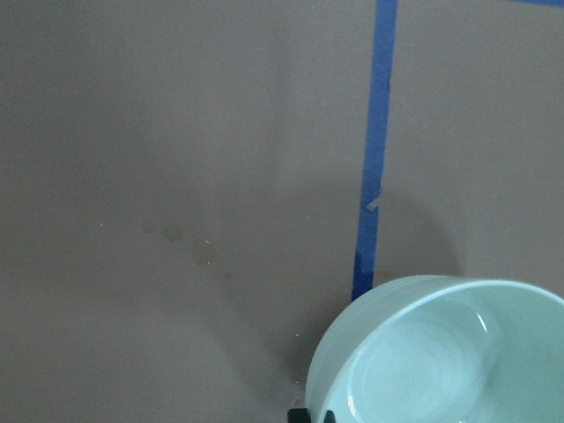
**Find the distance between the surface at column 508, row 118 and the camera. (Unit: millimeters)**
199

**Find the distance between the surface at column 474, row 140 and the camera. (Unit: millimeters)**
198

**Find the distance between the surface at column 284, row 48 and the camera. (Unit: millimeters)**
180

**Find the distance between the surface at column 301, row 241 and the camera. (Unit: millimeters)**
193

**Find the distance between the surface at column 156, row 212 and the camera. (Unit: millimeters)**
182

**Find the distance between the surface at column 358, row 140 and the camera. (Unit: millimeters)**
190

